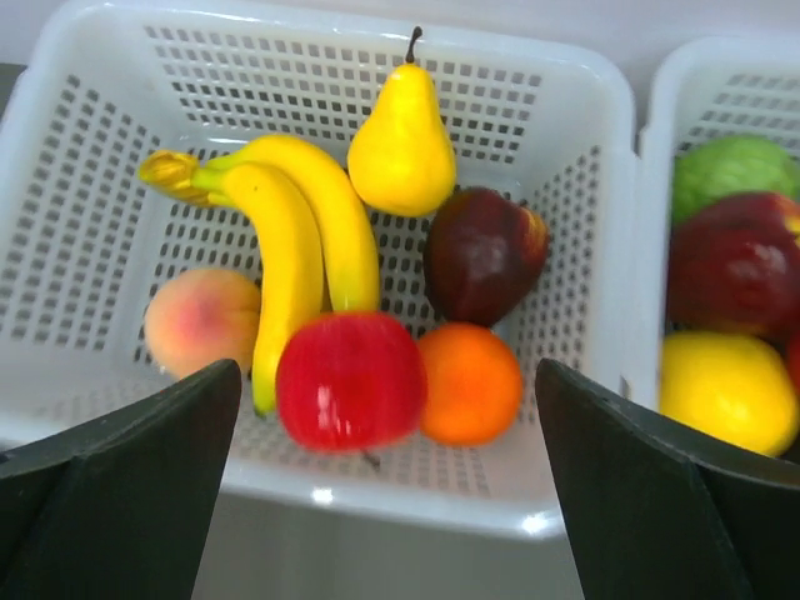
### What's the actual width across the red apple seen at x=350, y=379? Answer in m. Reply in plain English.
The true width of the red apple seen at x=350, y=379 is 0.074 m.

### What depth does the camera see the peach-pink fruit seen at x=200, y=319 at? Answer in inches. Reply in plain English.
The peach-pink fruit seen at x=200, y=319 has a depth from the camera of 11.1 in.

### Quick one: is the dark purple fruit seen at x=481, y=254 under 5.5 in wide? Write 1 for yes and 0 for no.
1

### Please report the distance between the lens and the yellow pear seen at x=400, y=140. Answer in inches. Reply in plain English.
The yellow pear seen at x=400, y=140 lies at roughly 11.2 in from the camera.

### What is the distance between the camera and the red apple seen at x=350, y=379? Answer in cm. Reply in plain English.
The camera sees the red apple seen at x=350, y=379 at a depth of 22.8 cm.

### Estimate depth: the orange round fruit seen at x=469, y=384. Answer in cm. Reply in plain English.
The distance between the lens and the orange round fruit seen at x=469, y=384 is 28.0 cm.

